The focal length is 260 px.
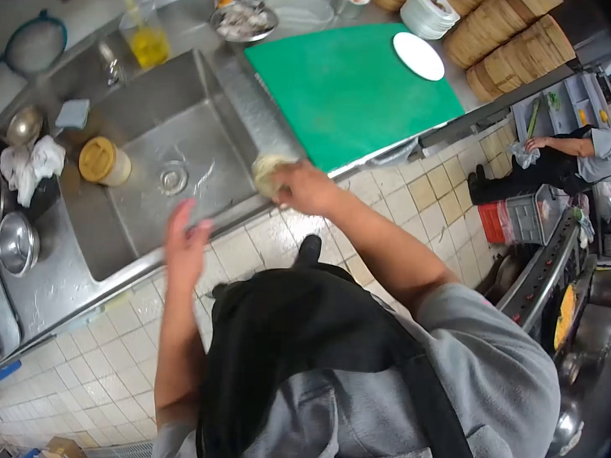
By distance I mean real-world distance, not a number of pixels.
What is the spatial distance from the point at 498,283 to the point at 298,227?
1633 millimetres

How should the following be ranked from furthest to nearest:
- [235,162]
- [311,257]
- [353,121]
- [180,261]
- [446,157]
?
[446,157]
[311,257]
[235,162]
[353,121]
[180,261]

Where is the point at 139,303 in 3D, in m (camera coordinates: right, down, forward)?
(-0.921, 0.423, 1.181)

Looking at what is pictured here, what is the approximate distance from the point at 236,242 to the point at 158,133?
2.328 feet

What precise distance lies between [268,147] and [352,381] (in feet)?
1.637

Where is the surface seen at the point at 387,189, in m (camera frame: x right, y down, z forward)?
(0.506, -0.239, 1.521)

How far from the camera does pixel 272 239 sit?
1354 millimetres

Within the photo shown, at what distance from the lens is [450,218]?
5.387ft

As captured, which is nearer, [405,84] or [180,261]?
[180,261]

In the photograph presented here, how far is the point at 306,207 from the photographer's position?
1.377ft

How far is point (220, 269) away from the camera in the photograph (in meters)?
1.292

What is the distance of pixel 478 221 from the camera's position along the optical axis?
167.4 centimetres

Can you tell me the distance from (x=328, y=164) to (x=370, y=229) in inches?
9.33

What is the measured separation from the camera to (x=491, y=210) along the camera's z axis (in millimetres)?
1606

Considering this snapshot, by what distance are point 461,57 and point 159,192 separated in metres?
1.194

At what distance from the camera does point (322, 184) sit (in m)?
0.415

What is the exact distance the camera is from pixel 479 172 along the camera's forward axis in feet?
5.719

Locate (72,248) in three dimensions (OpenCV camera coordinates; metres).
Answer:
(-0.570, 0.046, 0.441)

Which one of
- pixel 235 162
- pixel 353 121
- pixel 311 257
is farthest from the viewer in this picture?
pixel 311 257

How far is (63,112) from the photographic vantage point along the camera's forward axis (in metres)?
0.405

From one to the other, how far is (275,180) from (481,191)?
76.41 inches

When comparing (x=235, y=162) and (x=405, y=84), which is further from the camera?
(x=235, y=162)
